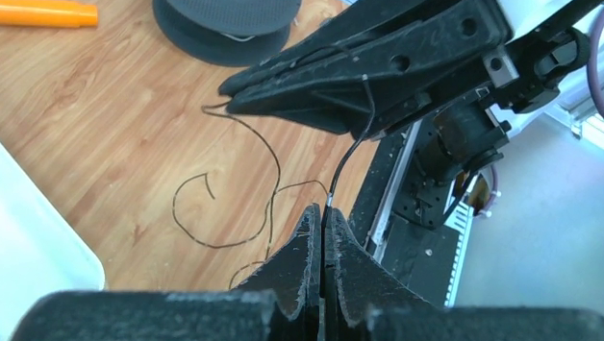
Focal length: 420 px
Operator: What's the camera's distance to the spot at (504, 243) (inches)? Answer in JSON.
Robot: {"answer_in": 22.8}
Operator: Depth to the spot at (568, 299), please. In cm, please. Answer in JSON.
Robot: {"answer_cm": 57.1}
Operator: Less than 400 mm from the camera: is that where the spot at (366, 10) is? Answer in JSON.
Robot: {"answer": true}
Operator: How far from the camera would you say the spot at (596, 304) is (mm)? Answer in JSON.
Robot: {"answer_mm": 582}
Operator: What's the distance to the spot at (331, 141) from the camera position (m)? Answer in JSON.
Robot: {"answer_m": 0.575}
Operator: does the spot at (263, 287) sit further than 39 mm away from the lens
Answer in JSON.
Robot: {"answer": true}
